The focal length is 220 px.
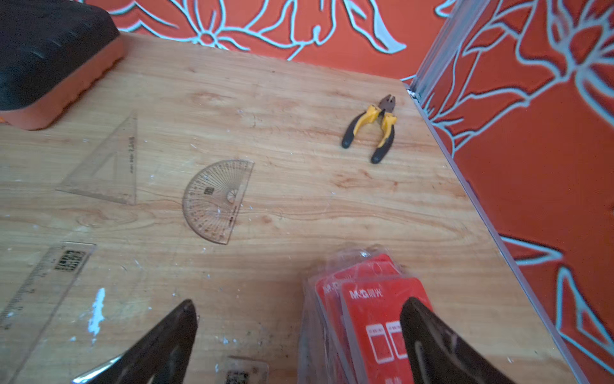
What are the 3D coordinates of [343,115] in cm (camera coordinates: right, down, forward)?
(7.0, -10.9, 34.8)

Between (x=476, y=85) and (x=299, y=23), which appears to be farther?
(x=299, y=23)

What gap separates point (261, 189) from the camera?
23.4cm

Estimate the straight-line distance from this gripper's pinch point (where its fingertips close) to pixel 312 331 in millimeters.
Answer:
86

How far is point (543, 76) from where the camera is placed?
0.877 ft

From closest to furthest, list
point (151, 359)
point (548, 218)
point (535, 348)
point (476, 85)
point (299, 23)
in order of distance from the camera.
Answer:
point (151, 359), point (535, 348), point (548, 218), point (476, 85), point (299, 23)

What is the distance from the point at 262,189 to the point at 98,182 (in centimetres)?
15.5

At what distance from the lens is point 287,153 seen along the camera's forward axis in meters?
0.27

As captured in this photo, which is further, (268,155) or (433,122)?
(433,122)

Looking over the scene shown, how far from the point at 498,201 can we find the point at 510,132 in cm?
9.2

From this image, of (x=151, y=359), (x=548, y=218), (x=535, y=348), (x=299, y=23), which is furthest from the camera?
(x=299, y=23)

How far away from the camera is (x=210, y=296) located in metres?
0.17

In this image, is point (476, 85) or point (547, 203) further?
point (476, 85)

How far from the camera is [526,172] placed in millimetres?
277

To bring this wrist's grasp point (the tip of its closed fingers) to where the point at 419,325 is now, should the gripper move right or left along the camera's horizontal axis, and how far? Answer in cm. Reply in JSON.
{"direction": "right", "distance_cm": 4.6}

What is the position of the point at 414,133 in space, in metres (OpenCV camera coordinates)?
(0.188, -0.083, 0.354)

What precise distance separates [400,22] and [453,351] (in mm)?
537

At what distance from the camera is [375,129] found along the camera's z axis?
34.0cm

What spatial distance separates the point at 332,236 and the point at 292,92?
246mm

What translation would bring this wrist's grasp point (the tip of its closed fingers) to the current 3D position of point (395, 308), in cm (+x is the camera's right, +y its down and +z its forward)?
(6.8, 3.1, 5.9)

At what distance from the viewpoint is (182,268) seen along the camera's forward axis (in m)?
0.17

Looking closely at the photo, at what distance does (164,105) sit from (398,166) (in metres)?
0.33

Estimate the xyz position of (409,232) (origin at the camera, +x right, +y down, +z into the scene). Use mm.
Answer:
(120, 46, 234)

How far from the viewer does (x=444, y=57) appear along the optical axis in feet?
1.40

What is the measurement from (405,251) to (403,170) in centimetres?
11.7

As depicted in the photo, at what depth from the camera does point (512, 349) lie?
0.18 meters

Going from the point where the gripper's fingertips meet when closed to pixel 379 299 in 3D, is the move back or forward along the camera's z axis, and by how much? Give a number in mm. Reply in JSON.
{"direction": "forward", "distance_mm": 61}
